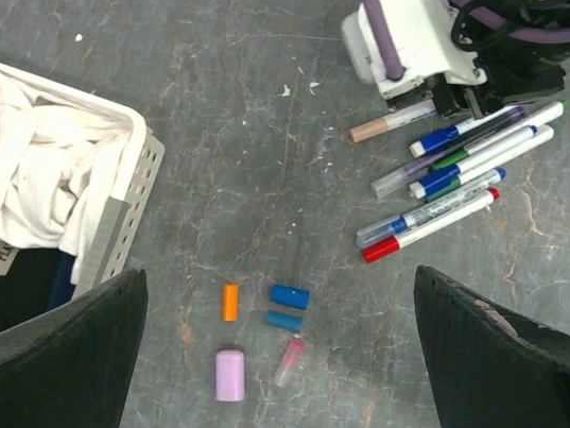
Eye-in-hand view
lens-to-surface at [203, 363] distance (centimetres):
39.4
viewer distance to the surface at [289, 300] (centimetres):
38.0
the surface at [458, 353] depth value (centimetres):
10.9
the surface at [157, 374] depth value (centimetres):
39.7
